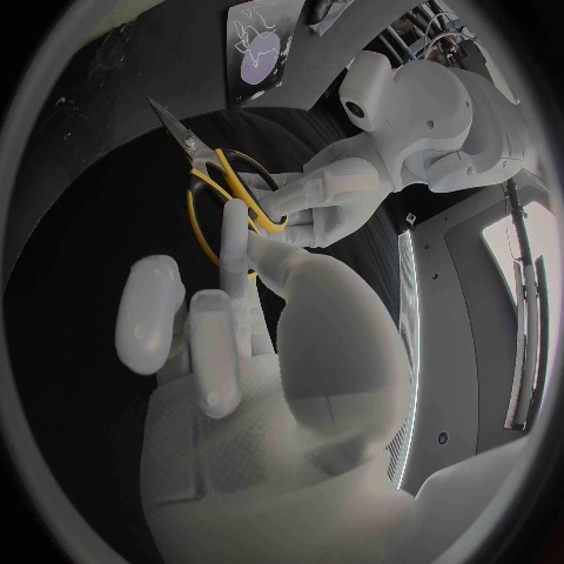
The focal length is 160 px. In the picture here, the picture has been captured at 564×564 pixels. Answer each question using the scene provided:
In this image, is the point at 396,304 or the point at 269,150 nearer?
the point at 269,150

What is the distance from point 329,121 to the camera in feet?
5.04

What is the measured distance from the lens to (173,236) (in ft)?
1.33

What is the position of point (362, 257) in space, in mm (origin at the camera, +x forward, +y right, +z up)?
(1088, 641, 149)

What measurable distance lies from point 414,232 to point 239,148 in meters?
2.62

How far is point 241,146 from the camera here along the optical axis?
0.64 metres

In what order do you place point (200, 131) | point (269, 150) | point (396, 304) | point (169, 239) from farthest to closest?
point (396, 304), point (269, 150), point (200, 131), point (169, 239)

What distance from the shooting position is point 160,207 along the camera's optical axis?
38.8cm

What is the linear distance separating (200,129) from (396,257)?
233.5 centimetres

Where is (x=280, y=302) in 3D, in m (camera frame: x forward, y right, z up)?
(0.605, 0.010, -0.062)

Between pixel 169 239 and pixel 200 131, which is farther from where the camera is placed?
pixel 200 131

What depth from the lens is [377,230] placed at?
4.783ft

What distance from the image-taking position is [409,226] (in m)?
1.95

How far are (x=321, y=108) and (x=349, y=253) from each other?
1796mm

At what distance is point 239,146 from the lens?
2.057ft

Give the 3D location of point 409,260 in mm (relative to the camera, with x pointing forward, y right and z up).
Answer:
(1699, 1791, 242)

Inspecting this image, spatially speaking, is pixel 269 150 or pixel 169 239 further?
pixel 269 150

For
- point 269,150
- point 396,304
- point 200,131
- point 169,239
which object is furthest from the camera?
point 396,304

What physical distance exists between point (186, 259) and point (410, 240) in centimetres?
272.5

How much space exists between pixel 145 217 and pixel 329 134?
1.80m

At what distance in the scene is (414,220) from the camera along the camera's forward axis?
1838mm

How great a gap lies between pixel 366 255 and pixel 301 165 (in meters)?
0.74

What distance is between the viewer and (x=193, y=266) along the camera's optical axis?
1.405 feet
